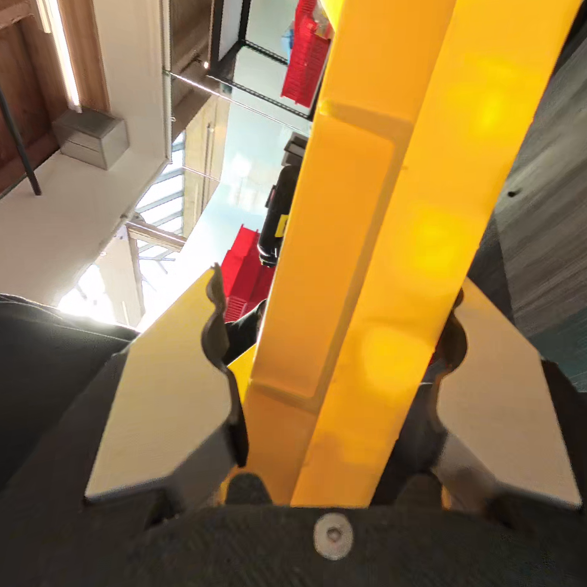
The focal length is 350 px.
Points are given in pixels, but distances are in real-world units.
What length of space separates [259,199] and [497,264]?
2.567 meters

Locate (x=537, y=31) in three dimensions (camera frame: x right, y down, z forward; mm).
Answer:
(57, -61, 74)

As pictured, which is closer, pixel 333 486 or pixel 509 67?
pixel 509 67

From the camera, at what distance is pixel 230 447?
0.073 metres

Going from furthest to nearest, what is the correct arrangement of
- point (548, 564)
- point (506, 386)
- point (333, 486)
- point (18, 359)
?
point (18, 359)
point (333, 486)
point (506, 386)
point (548, 564)

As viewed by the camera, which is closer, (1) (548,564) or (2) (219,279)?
(1) (548,564)

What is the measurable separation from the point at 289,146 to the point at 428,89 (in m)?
2.284

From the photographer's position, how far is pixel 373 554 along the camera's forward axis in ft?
0.153

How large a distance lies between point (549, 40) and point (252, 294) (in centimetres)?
191.7

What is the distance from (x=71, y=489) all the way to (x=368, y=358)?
0.076 meters

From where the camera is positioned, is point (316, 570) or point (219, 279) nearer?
point (316, 570)

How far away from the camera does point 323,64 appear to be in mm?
2133

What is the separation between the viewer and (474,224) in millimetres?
89

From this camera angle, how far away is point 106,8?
9.187ft

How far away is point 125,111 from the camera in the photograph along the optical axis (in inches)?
136.16

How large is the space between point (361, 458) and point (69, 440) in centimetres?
8.6

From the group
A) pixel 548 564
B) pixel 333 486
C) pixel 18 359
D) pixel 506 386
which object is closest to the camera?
pixel 548 564

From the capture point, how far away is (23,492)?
0.212 ft

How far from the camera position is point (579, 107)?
4.718 feet

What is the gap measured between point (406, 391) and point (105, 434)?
0.081 m

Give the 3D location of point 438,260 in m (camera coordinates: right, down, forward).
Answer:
(0.042, -0.009, 0.094)

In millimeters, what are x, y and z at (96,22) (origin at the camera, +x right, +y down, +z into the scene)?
(-1478, -2076, 2894)

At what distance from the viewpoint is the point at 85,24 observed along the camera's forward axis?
2901 mm
